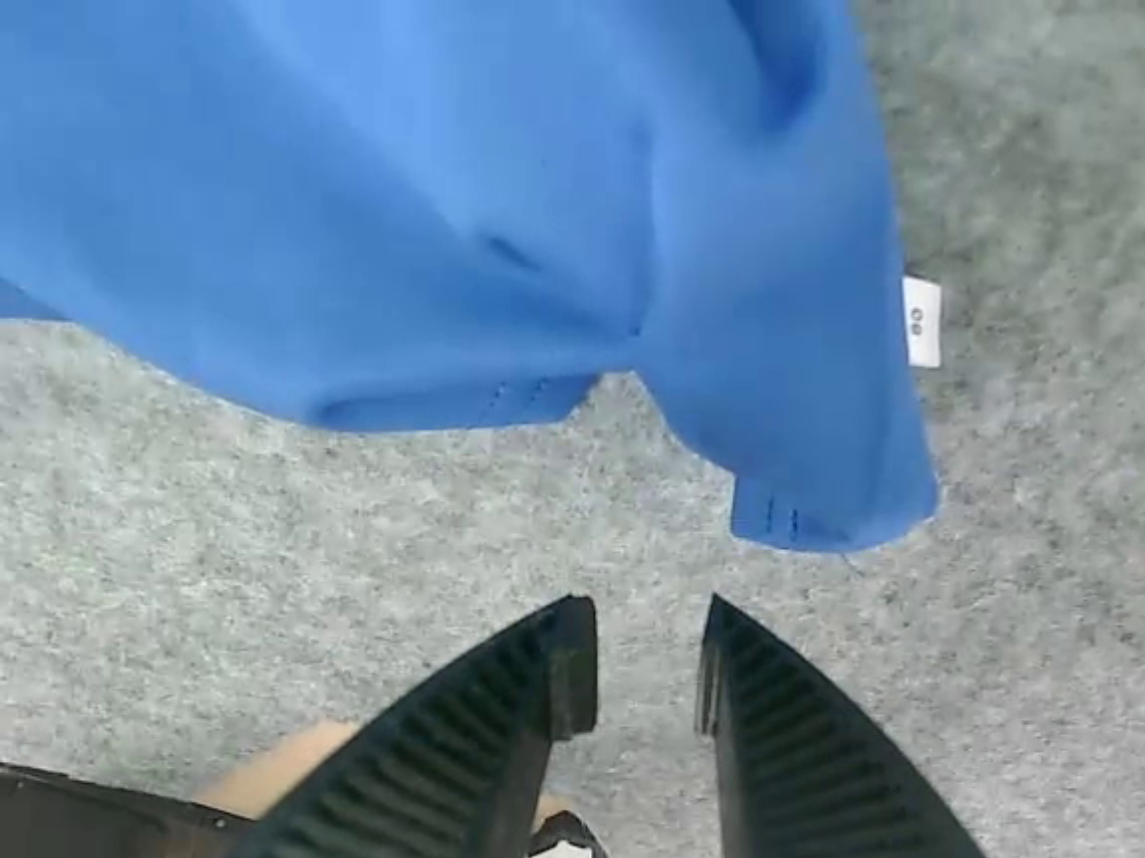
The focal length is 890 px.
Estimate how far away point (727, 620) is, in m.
0.129
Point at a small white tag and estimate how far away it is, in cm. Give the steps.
Pixel: (922, 297)
Endpoints: (922, 279), (922, 367)
Apparent size = 367 − 279 = 88 px
Physical size ≈ 1.8 cm
Depth = focal length × physical size ÷ apparent size = 890 × 1.8 ÷ 88 = 18.2 cm
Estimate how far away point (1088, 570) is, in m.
0.202
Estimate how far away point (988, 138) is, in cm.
15.5
